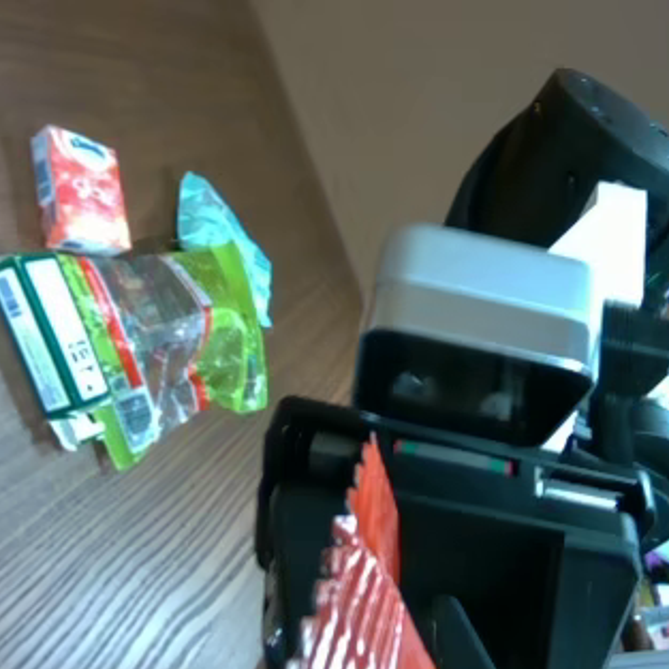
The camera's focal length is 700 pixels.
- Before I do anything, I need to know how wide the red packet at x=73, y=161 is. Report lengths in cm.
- 5.2 centimeters.
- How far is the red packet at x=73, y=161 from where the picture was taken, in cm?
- 43.1 centimeters.
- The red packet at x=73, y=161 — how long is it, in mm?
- 78 millimeters.
